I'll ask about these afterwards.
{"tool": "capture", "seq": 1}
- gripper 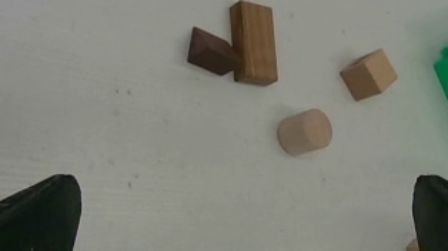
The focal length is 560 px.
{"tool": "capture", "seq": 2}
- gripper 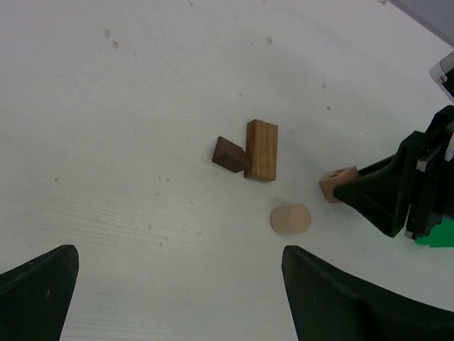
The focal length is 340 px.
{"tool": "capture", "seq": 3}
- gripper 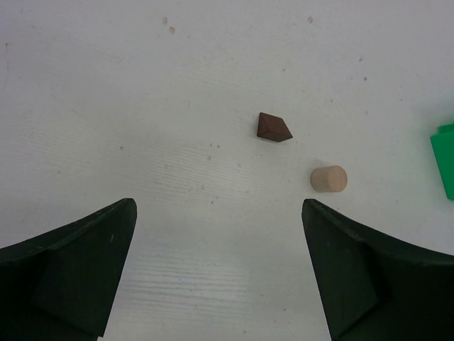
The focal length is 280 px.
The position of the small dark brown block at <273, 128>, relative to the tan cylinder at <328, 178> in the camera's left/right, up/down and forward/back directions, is 6.1 cm to the left, 5.4 cm up and 0.6 cm back.
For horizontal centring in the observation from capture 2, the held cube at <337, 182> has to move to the left.
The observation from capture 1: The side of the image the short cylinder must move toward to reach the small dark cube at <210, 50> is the left.
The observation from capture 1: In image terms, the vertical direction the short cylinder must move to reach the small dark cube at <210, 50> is up.
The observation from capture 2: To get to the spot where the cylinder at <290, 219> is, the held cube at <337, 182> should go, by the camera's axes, 6.3 cm to the left, 4.1 cm down and 4.1 cm back.
